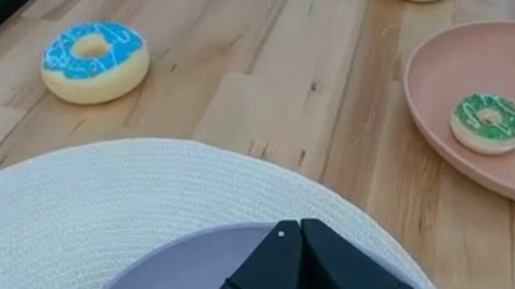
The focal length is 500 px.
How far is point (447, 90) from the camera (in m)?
0.38
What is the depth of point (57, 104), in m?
0.39
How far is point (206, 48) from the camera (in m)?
0.44
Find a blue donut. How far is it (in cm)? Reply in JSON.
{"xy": [76, 67], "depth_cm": 37.3}
